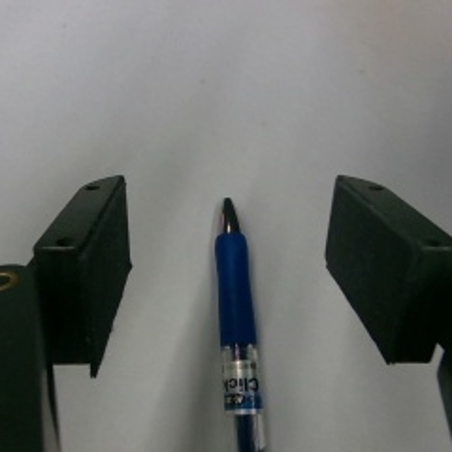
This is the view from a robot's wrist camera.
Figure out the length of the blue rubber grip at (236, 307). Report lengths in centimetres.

around 3.7 centimeters

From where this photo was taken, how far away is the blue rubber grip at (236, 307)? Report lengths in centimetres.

Around 13.3 centimeters.

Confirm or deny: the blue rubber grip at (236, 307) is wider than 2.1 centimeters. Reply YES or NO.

NO

